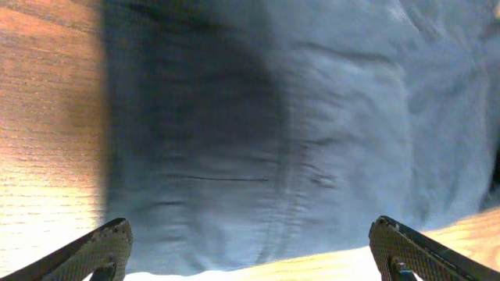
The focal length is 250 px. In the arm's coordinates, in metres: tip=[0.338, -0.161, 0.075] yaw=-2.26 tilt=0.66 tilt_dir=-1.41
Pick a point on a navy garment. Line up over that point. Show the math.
Navy garment: pixel (305, 110)
Spot straight below the gripper: (191, 192)
Error right in the image ≈ 0.091 m
Error up in the image ≈ 0.062 m
Image right, in the arm's axes = (cos(yaw), sin(yaw)) = (cos(-2.26), sin(-2.26)) = (-0.636, -0.772)
Image up, in the arm's axes = (-sin(yaw), cos(yaw)) = (0.772, -0.636)
Move = error right · image right + error up · image up = 0.091 · (-0.636, -0.772) + 0.062 · (0.772, -0.636) = (-0.010, -0.110) m
New position = tip + move = (0.338, -0.161) + (-0.010, -0.110) = (0.328, -0.271) m
Distance to move = √((-0.010)² + (-0.110)²) = 0.110 m
Already lined up (within 0.02 m)? 0.110 ≥ 0.02, so no
